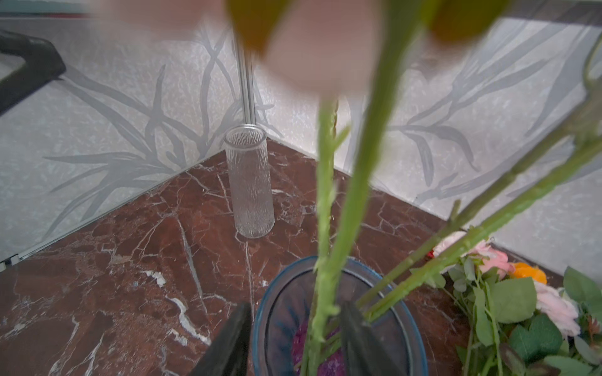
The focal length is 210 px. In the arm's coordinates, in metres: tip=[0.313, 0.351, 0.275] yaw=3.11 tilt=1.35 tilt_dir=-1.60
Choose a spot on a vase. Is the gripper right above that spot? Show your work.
Vase: at (283, 312)
Spot straight below the gripper: (290, 360)
Offset right in the image ~ -0.005 m
Offset up in the image ~ 0.023 m
Image right, in the arm's axes = (cos(yaw), sin(yaw)) = (cos(3.11), sin(3.11)) = (-1.000, 0.032)
Image up, in the arm's axes = (-sin(yaw), cos(yaw)) = (-0.032, -1.000)
Move = offset right * image right + offset up * image up = -0.005 * (-1.000, 0.032) + 0.023 * (-0.032, -1.000) = (0.004, -0.023) m
New position = tip + move = (0.313, 0.351) + (0.004, -0.023) = (0.317, 0.328) m
Distance to move = sqrt(0.004**2 + (-0.023)**2) = 0.023 m
Lined up (within 0.02 m)? 0.023 >= 0.02, so no
